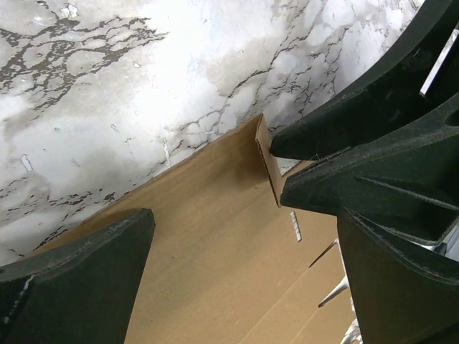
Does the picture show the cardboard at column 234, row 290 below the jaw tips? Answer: yes
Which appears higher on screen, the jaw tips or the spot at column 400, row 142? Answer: the spot at column 400, row 142
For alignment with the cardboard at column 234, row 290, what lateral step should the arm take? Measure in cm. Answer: 0.9 left
